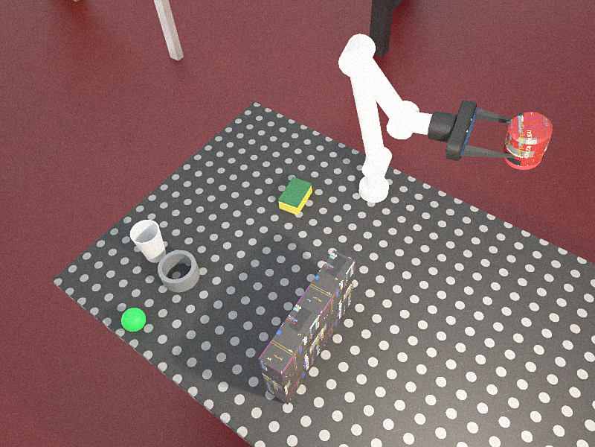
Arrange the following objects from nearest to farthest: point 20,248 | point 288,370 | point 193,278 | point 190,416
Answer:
point 288,370 < point 193,278 < point 190,416 < point 20,248

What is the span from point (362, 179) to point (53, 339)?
1.50 meters

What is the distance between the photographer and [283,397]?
107.0 cm

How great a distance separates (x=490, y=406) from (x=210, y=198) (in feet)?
2.96

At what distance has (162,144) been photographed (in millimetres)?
2726

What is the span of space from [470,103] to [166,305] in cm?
88.4

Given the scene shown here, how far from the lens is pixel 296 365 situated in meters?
1.01

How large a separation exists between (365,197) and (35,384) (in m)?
1.53

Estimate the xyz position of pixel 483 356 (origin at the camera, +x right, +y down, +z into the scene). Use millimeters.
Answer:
(427, 306, 1144)

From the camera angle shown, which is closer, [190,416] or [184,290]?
[184,290]

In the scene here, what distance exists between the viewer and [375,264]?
4.262ft

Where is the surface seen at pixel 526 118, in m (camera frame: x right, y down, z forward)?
(0.495, -0.225, 1.071)

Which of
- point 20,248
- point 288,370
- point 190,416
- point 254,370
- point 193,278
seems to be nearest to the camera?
point 288,370

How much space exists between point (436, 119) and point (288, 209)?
47.6 centimetres

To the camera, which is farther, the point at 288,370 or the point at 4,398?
the point at 4,398

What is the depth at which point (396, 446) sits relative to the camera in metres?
1.04

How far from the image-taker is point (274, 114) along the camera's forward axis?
1656 millimetres

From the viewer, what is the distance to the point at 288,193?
1.40 metres

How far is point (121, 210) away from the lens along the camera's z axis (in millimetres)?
2466

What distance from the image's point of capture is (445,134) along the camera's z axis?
1.15m

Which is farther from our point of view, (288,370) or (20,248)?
(20,248)

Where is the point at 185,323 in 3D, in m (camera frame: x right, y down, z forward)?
(-0.276, 0.247, 1.225)

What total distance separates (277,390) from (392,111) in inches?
26.85
